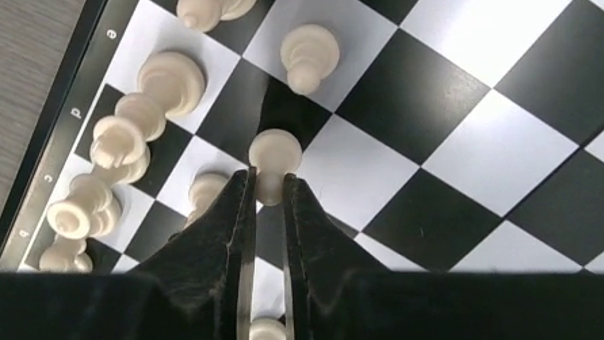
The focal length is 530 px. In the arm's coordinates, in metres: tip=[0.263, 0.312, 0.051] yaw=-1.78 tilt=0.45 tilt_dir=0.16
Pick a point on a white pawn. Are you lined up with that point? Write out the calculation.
White pawn: pixel (274, 152)
Going straight down, the gripper lands at: (268, 188)
Offset right in the image: about 0.001 m
Offset up in the image: about 0.008 m
Image right, in the arm's axes = (cos(yaw), sin(yaw)) = (cos(-1.78), sin(-1.78)) = (-0.208, -0.978)
Image up, in the arm's axes = (-sin(yaw), cos(yaw)) = (0.978, -0.208)
Move = offset right * image right + offset up * image up = 0.001 * (-0.208, -0.978) + 0.008 * (0.978, -0.208) = (0.008, -0.003) m
Target = tip + move = (0.263, 0.312) + (0.008, -0.003) = (0.271, 0.309) m
Length of the move = sqrt(0.008^2 + (-0.003)^2) = 0.009 m
Lined up (within 0.02 m)? 0.009 < 0.02, so yes
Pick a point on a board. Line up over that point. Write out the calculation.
Board: pixel (102, 58)
Going straight down, the gripper lands at: (268, 188)
Offset right in the image: about -0.054 m
Offset up in the image: about 0.028 m
Image right, in the arm's axes = (cos(yaw), sin(yaw)) = (cos(-1.78), sin(-1.78)) = (-0.208, -0.978)
Image up, in the arm's axes = (-sin(yaw), cos(yaw)) = (0.978, -0.208)
Move = offset right * image right + offset up * image up = -0.054 * (-0.208, -0.978) + 0.028 * (0.978, -0.208) = (0.039, 0.047) m
Target = tip + move = (0.263, 0.312) + (0.039, 0.047) = (0.302, 0.359) m
Length of the move = sqrt(0.039^2 + 0.047^2) = 0.061 m
Already lined up (within 0.02 m)? 0.061 >= 0.02, so no
